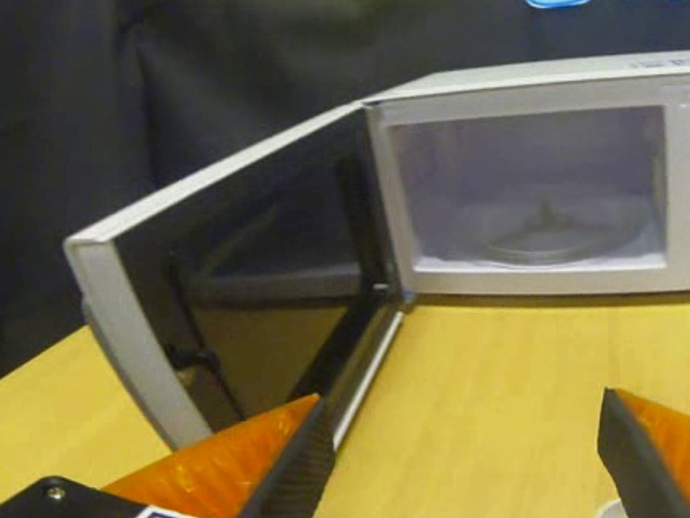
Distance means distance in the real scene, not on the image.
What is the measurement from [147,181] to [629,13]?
1026 millimetres

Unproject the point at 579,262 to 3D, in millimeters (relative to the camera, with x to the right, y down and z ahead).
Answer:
(220, 7, 466)

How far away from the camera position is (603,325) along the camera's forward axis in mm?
427

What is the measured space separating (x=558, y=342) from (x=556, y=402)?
0.086 m

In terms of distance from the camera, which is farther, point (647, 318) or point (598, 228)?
point (598, 228)

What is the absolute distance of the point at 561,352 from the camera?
1.347 ft

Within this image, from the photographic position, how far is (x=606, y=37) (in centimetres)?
67.0

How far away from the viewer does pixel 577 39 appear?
2.271ft

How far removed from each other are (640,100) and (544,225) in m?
0.237

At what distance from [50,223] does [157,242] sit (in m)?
0.862

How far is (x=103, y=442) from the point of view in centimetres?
43.3

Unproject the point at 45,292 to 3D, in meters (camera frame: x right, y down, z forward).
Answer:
(-0.592, 0.093, 0.915)

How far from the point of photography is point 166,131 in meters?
1.083

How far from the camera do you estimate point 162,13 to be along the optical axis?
97.2cm

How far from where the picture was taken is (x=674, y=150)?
348mm

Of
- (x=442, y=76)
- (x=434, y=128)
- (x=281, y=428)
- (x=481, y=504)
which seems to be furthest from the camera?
(x=442, y=76)

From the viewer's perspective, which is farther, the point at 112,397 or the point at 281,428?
the point at 112,397

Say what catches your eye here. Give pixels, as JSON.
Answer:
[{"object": "glass turntable", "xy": [544, 241]}, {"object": "white microwave", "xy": [587, 176]}]
